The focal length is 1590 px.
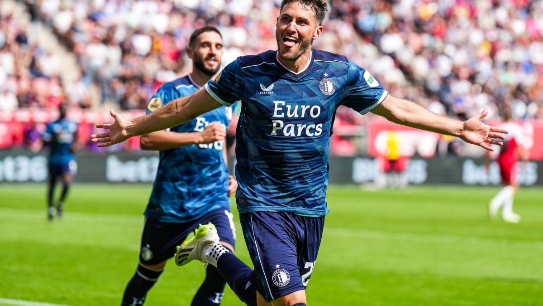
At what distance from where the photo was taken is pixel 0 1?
54375mm

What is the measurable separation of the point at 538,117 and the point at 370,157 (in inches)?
533

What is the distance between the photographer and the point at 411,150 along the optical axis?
2356 inches

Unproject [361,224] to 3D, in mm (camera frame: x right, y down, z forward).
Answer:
(1904, 1506, 33625)

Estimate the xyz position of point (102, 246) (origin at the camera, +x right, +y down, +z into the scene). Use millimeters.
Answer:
(-2701, 1501, 25422)

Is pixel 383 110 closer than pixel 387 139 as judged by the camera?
Yes

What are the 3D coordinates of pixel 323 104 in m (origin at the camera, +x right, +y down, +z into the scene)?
(0.35, -0.32, 10.48)

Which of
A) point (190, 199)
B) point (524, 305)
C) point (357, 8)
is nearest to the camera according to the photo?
point (190, 199)

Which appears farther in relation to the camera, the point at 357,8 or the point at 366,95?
the point at 357,8

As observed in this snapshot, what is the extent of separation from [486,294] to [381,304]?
185 centimetres

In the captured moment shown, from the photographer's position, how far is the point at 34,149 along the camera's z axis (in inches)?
1932

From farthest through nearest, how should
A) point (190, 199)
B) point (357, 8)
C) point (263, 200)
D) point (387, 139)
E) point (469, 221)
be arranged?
point (357, 8) > point (387, 139) > point (469, 221) > point (190, 199) > point (263, 200)

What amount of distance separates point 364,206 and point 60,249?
18.6 metres

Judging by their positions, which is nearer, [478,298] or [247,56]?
[247,56]

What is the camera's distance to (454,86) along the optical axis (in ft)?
227

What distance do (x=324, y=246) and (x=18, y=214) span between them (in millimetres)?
10171

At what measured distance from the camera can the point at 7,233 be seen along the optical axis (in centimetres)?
2787

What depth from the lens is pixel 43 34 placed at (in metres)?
56.4

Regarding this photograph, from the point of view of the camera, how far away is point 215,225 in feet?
44.3

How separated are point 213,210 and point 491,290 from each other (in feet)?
20.7

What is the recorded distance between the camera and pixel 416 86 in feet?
226

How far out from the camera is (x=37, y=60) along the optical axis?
5194 cm

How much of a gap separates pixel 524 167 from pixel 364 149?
6.58 m
